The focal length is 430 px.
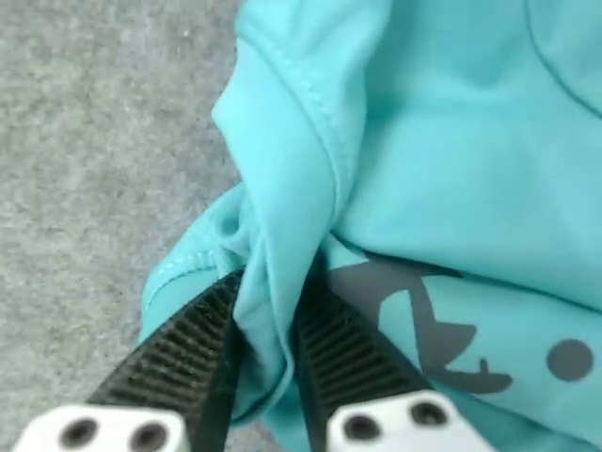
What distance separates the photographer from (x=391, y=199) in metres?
0.113

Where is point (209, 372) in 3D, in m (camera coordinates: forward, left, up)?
(0.085, 0.017, -0.030)

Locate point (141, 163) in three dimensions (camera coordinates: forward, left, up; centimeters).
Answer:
(12.3, 4.4, 1.6)

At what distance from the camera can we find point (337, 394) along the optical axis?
82 mm

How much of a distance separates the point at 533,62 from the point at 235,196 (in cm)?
9.0

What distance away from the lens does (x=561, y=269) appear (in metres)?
0.110

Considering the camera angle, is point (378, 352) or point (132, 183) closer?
point (378, 352)

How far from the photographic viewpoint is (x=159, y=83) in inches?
4.77

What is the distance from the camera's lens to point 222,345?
0.302 feet

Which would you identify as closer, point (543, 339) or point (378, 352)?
point (378, 352)

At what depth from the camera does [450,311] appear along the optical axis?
11.3 cm

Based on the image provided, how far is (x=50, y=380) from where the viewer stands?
12.8 cm

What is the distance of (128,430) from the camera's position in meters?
0.067

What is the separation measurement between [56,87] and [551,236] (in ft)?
0.459

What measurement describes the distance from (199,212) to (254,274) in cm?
3.1

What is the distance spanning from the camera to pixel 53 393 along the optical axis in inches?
5.05

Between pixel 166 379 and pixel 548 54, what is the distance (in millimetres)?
125

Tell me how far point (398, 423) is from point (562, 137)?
91 millimetres

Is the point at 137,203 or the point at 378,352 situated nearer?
the point at 378,352

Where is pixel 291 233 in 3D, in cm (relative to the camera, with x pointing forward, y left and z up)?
(10.2, 0.1, -0.3)
